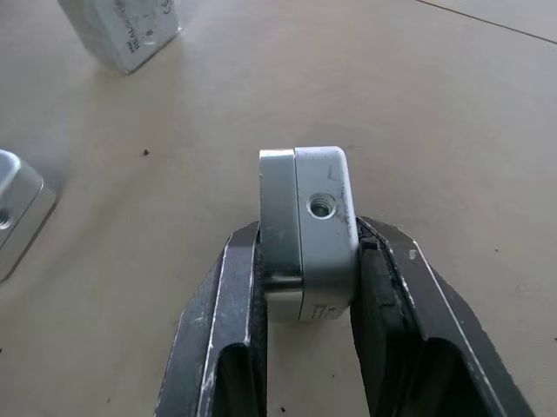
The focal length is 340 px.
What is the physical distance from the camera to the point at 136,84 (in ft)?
0.537

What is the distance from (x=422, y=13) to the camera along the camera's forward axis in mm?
182

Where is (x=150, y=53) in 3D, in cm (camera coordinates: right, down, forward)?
(-6.1, -7.6, 16.9)

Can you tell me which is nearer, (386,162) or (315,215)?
(315,215)

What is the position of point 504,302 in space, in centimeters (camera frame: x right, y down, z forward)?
(7.2, 3.0, 10.7)

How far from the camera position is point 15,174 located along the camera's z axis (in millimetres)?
114

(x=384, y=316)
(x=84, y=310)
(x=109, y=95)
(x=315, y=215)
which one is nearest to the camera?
(x=384, y=316)

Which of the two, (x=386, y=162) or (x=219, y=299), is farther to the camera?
(x=386, y=162)

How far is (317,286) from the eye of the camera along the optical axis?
0.253ft

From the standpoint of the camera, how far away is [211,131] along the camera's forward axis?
0.146m

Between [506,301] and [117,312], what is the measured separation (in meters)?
0.123

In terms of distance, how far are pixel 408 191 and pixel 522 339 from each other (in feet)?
0.189

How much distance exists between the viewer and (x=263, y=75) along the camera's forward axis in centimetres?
16.2

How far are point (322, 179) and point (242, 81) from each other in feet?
0.311

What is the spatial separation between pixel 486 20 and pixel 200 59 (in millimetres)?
150

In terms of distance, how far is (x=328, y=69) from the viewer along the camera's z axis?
0.533ft

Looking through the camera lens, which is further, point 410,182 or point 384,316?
point 410,182

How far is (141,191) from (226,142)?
0.039 meters

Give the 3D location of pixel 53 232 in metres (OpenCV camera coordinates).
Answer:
(-0.081, 0.009, 0.125)

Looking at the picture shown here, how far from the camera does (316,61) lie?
165mm

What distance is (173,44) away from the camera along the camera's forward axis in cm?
17.5

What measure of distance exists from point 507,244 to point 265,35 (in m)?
0.144

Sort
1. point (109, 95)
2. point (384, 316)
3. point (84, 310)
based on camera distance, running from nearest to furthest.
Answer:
point (384, 316)
point (84, 310)
point (109, 95)
